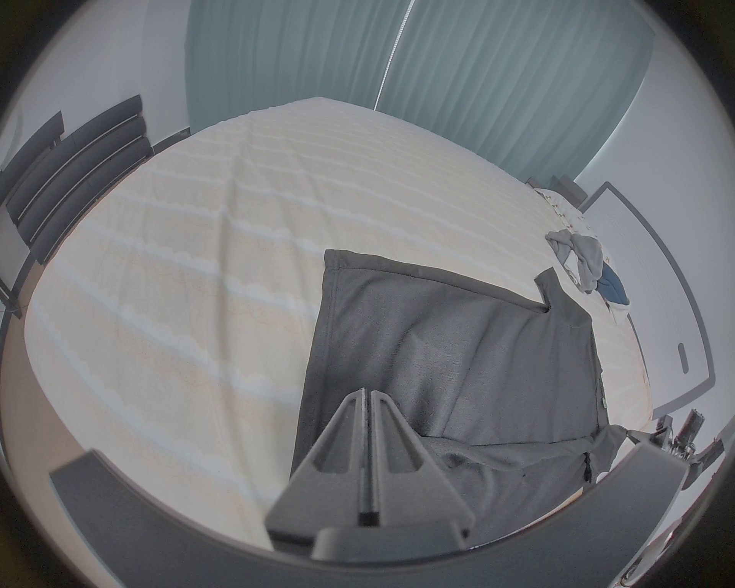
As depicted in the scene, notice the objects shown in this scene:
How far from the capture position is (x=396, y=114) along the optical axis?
1.073 m

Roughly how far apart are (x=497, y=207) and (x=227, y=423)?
2.307ft

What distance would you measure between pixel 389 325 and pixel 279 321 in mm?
100

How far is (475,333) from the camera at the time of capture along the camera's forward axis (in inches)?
8.01

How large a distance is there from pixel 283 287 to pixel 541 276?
47.3 cm

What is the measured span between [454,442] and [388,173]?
45.0 cm

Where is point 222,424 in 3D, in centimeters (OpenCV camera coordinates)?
(-10.4, 9.5, 10.8)

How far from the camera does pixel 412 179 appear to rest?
39.2 cm

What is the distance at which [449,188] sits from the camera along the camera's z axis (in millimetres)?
430

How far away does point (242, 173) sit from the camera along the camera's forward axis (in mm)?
258

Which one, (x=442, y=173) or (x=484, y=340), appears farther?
(x=442, y=173)

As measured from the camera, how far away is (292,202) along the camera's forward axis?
9.72 inches

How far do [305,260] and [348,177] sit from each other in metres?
0.210

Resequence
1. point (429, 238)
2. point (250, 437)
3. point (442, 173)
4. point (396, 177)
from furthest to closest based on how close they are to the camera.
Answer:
point (442, 173) → point (396, 177) → point (429, 238) → point (250, 437)

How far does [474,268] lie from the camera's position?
0.282 m

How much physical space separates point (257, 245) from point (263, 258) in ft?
0.070

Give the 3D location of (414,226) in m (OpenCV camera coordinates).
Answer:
(0.075, -0.105, 0.293)

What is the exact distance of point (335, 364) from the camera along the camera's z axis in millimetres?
154

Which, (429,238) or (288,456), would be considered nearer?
(288,456)

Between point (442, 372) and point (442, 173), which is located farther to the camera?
point (442, 173)

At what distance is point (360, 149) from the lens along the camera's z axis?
41.5 centimetres

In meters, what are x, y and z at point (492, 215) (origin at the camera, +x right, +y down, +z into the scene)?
(0.322, -0.200, 0.430)

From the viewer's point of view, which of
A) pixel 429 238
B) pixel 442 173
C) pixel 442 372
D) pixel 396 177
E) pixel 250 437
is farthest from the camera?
pixel 442 173
